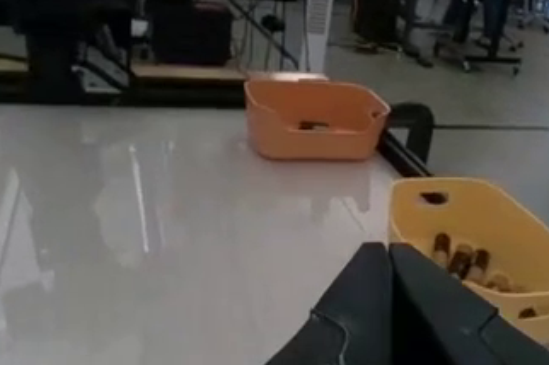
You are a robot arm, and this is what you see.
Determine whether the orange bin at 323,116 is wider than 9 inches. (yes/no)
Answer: No
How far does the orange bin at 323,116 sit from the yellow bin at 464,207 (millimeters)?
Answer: 256 millimeters
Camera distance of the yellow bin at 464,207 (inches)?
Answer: 18.8 inches
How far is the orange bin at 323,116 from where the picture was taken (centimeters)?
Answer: 67.7 centimeters
